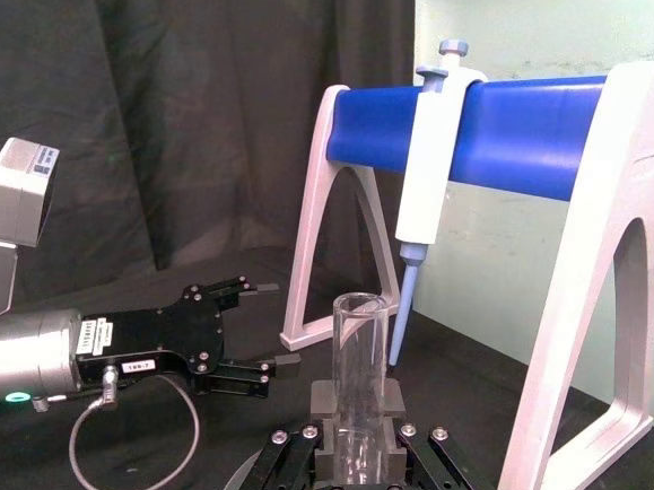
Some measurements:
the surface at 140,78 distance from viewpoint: 65cm
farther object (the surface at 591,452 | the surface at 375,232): the surface at 375,232
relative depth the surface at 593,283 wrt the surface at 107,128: -40cm
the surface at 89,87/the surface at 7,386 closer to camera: the surface at 7,386
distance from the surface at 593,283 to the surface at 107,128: 64cm
